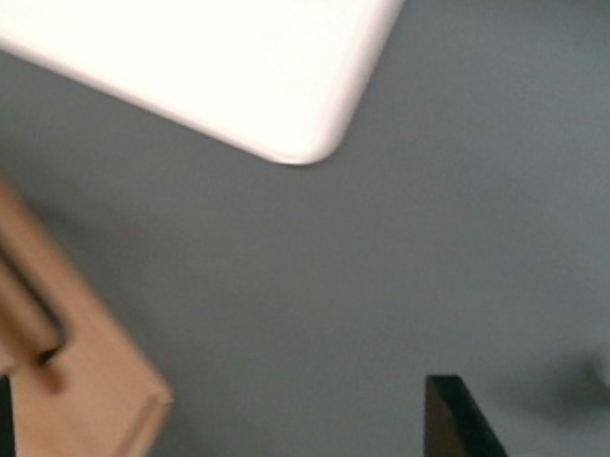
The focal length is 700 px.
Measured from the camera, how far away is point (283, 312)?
0.60 meters

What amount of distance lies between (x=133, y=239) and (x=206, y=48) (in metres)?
0.17

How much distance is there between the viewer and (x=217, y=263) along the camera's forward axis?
0.59 metres

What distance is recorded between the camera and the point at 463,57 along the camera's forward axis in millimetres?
545

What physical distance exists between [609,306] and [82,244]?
17.12 inches

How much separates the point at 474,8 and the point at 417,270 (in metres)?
0.21

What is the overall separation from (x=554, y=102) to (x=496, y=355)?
8.31 inches

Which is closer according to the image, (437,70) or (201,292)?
(437,70)

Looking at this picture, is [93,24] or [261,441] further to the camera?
[261,441]

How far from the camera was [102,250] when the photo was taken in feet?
1.94

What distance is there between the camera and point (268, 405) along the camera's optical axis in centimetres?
62.1

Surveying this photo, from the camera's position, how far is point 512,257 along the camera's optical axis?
58.3 cm

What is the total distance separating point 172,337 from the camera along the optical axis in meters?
0.61

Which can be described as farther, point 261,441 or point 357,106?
point 261,441

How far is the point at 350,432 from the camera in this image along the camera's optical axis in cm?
62.3

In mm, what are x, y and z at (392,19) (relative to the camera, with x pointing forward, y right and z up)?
(539, 68, 164)

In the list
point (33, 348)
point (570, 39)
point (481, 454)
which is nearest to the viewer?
point (481, 454)

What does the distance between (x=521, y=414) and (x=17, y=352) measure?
1.328 ft

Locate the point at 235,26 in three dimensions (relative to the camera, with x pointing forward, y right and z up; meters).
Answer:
(0.544, -0.055, 0.161)

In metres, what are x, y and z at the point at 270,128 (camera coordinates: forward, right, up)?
(0.563, -0.028, 0.081)

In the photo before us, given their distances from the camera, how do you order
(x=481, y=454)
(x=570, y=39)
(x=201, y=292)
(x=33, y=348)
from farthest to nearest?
(x=201, y=292), (x=570, y=39), (x=33, y=348), (x=481, y=454)

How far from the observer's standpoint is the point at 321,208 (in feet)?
1.90

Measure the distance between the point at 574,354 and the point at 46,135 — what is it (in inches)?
18.53
